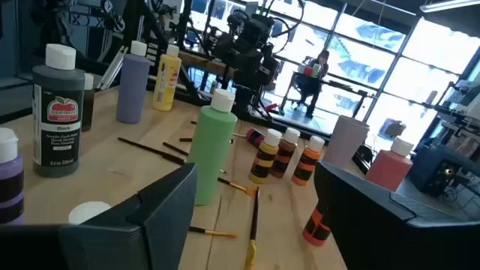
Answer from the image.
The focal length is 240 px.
Which should be considered farther from the gripper's fingertips, the pink bottle at column 391, row 166 or the cap at column 61, row 53? Return JSON.
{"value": "pink bottle"}
Should the small blue bottle at column 136, row 67 go left or right, in this view, to end up in line with the gripper? Return JSON.
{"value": "right"}
Along the camera's depth axis, is the small blue bottle at column 136, row 67 closer or farther than the cap at column 61, row 53? Return JSON.
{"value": "farther"}
Using the pink bottle at column 391, row 166 as the origin, is the small blue bottle at column 136, row 67 up or down along the image's vertical axis? Return JSON.
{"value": "up"}
